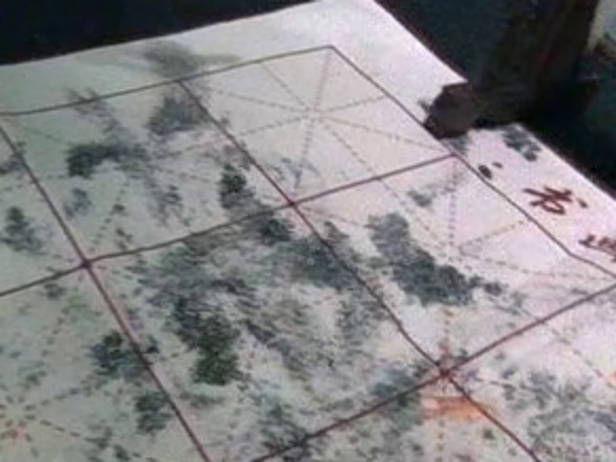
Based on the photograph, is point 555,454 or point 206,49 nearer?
point 555,454

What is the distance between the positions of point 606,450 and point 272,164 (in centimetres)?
17.9

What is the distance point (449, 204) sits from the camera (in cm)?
39.4

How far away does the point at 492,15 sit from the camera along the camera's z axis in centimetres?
53.5

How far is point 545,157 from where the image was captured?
0.436 meters

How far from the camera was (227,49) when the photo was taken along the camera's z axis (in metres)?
0.449

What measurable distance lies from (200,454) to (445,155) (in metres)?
0.212

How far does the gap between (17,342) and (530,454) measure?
7.15 inches

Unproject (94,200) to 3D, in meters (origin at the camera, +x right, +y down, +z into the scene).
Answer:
(-0.090, -0.013, 0.343)

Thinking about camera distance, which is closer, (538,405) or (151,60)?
(538,405)

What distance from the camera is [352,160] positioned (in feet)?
1.322

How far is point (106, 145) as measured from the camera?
14.58 inches

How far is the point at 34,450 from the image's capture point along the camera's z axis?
0.255m

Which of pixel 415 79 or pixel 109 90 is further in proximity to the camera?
pixel 415 79

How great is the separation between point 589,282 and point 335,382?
0.419 ft

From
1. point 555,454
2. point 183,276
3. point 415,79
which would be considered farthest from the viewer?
point 415,79

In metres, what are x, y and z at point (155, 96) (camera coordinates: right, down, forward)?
(-0.075, -0.066, 0.406)

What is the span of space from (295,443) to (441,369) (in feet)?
0.224

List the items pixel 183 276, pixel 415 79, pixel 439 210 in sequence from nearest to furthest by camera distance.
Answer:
1. pixel 183 276
2. pixel 439 210
3. pixel 415 79

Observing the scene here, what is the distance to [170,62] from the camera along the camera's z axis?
16.91 inches

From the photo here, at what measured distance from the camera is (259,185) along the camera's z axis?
375mm

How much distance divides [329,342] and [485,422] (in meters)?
0.061

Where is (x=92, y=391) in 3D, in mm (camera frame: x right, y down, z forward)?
(-74, 55, 276)
